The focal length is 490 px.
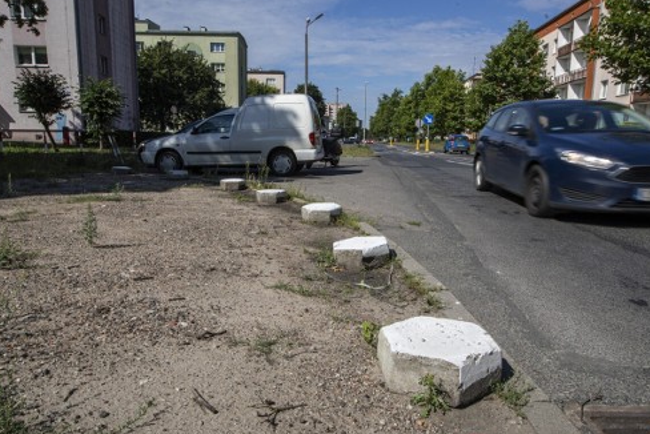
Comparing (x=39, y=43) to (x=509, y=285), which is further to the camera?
(x=39, y=43)

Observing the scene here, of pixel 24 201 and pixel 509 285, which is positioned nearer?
pixel 509 285

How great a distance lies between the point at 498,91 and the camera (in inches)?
1605

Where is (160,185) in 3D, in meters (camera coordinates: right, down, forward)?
(-3.24, -0.62, 9.69)

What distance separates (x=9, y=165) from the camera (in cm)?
1220

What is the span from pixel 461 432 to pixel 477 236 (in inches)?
157

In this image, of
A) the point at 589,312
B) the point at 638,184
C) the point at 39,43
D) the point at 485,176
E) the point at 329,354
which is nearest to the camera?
the point at 329,354

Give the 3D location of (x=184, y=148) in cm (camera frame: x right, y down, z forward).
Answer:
(-375, -184, 1313)

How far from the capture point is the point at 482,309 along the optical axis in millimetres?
3480

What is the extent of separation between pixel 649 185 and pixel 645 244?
804 millimetres

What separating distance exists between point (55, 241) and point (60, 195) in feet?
12.3

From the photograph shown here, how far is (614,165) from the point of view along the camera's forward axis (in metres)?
5.65

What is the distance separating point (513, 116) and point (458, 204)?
1662mm

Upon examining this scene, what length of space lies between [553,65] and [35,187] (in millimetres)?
55951

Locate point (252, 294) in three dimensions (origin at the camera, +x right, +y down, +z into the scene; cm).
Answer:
(-51, 55, 347)

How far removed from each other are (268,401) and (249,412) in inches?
4.2

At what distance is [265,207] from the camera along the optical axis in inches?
287

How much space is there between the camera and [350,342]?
2.79 meters

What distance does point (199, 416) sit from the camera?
2.06 metres

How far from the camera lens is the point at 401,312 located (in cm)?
331

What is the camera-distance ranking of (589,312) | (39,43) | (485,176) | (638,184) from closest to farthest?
(589,312) → (638,184) → (485,176) → (39,43)

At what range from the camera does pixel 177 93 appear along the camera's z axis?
159 feet

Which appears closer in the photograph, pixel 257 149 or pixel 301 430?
pixel 301 430
